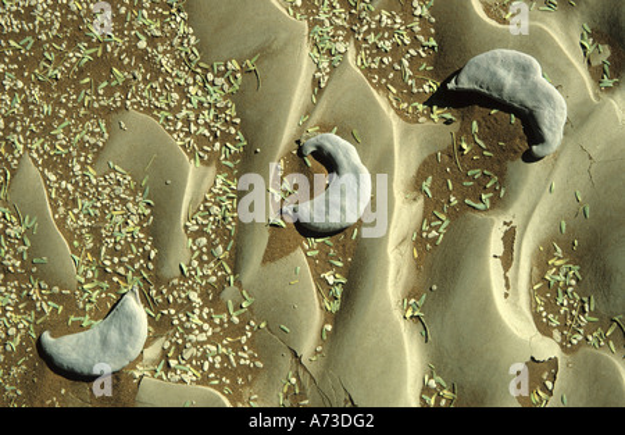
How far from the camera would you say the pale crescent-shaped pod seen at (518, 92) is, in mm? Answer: 563
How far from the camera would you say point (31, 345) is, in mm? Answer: 584
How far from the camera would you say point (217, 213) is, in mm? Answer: 577
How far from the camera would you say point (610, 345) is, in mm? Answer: 569
